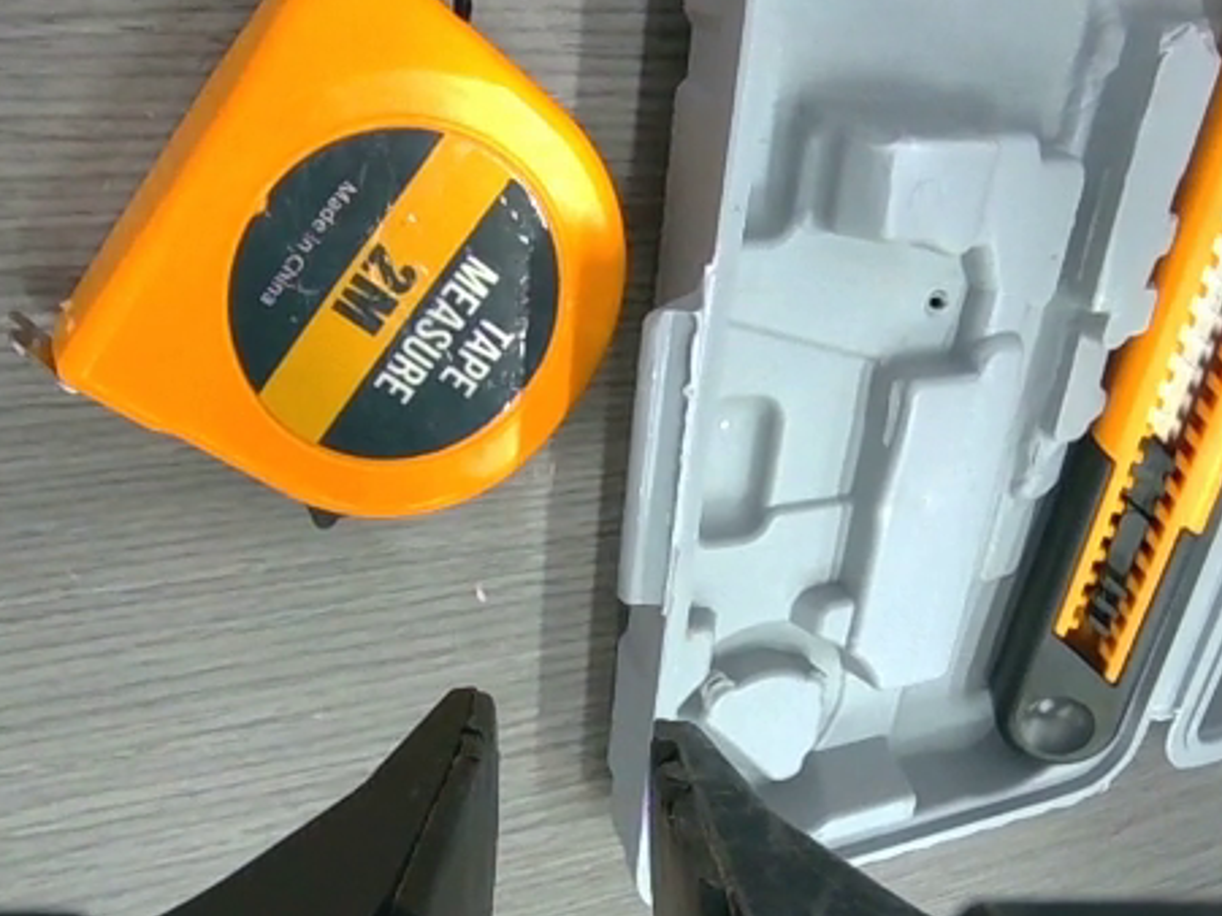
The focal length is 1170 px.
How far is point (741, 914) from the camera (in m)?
0.080
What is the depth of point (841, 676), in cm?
22.5
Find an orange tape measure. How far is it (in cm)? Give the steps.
Pixel: (348, 302)
Endpoints: (223, 456), (521, 73)
Apparent size = √((521 − 223)² + (456 − 73)²) = 485 px
Actual size ≈ 5.7 cm
Depth = focal length × actual size ÷ apparent size = 1170 × 5.7 ÷ 485 = 13.8 cm
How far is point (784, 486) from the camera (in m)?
0.195
